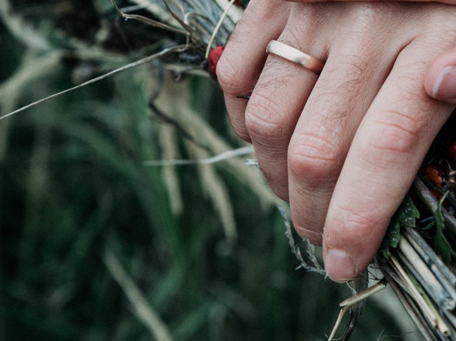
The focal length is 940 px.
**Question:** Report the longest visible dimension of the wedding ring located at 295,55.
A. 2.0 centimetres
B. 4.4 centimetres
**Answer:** A.

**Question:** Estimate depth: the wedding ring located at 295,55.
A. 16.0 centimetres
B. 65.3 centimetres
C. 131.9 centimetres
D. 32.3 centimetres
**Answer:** D.

